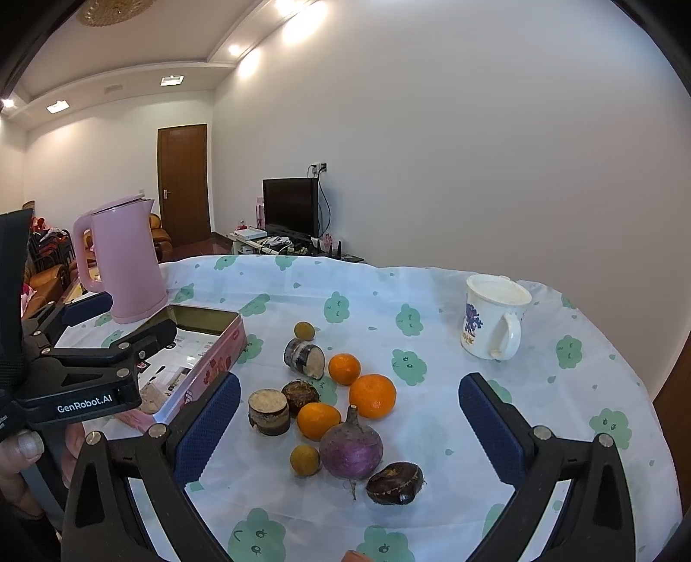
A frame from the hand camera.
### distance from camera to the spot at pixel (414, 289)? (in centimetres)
44.5 cm.

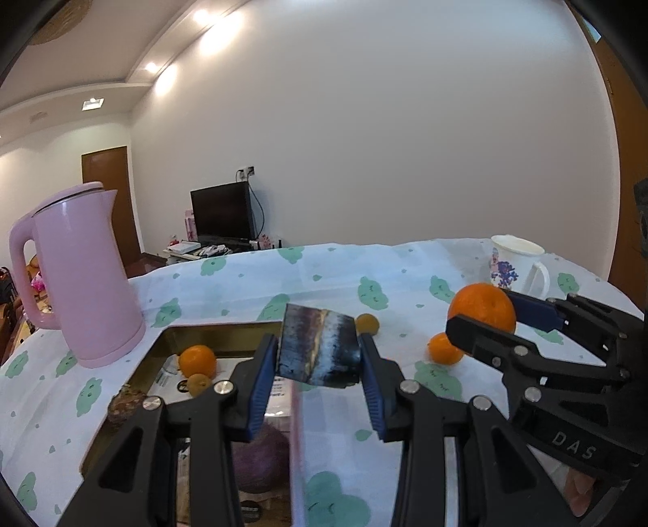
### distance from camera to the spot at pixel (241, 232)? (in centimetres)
176.4 cm.

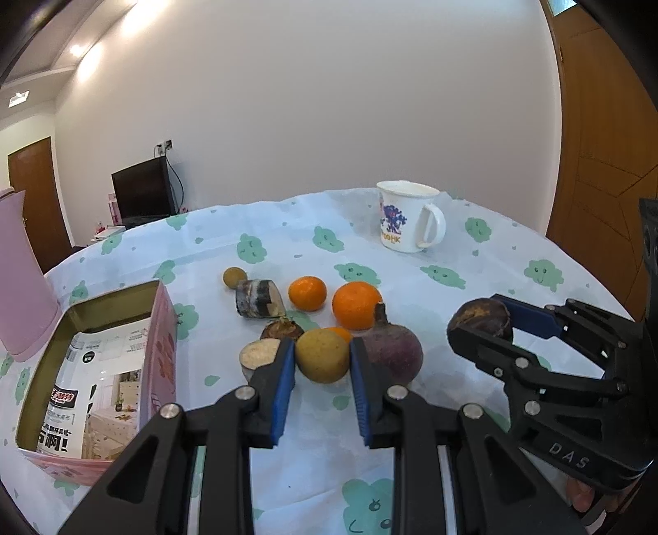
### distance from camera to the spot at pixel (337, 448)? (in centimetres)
13.4 cm.

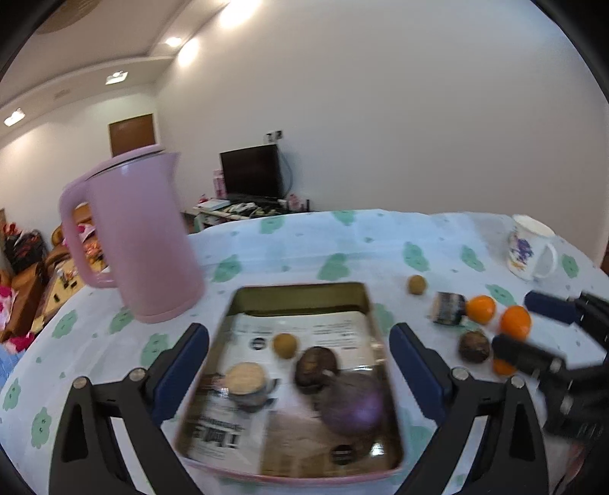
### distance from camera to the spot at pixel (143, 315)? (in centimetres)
27.0 cm.

